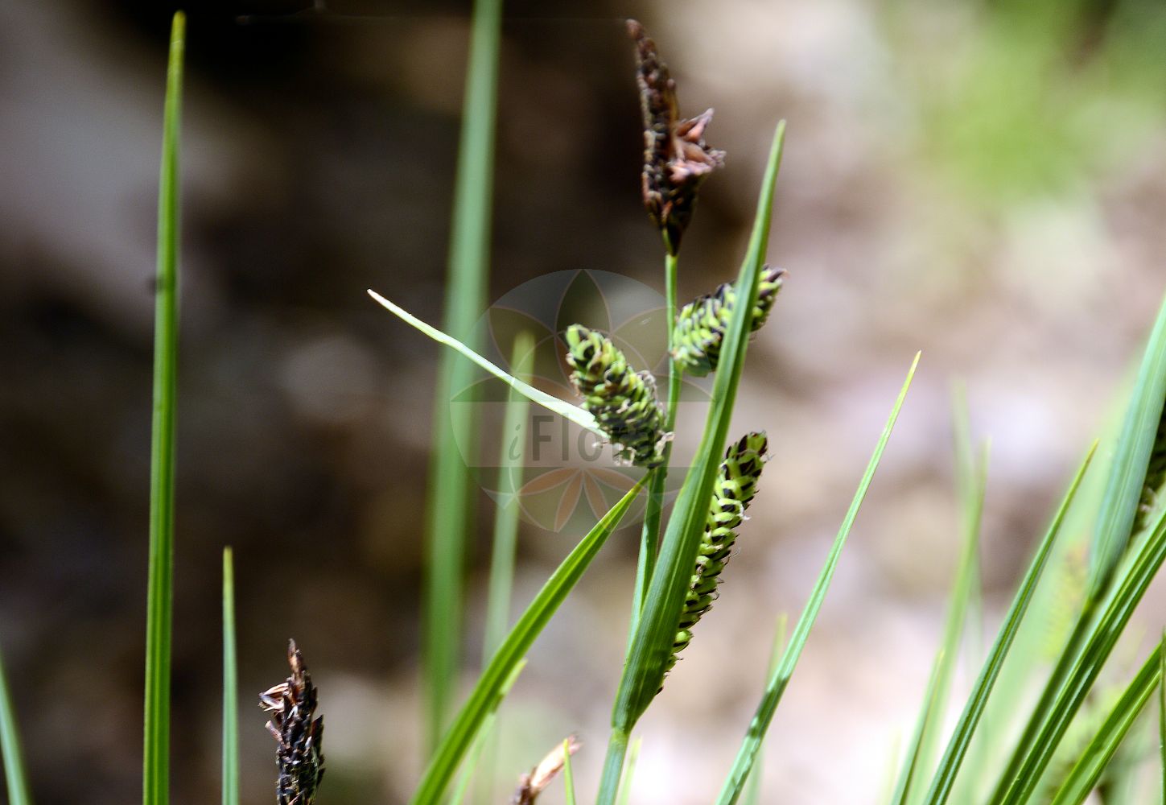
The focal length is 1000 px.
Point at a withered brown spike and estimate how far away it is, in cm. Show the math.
Location: (669, 146)
Endpoints: (634, 20), (679, 249)
Apparent size = sqrt((679 - 634)**2 + (249 - 20)**2) = 233 px
Physical size ~ 1.8 cm
Distance = focal length * physical size / apparent size = 1000 * 1.8 / 233 = 7.7 cm
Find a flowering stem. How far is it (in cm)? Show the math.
Location: (659, 472)
Endpoints: (634, 633), (666, 244)
Apparent size = sqrt((666 - 634)**2 + (633 - 244)**2) = 390 px
Physical size ~ 3.2 cm
Distance = focal length * physical size / apparent size = 1000 * 3.2 / 390 = 8.2 cm
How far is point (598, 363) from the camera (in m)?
0.075
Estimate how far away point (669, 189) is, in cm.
7.7
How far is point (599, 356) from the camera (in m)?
0.076
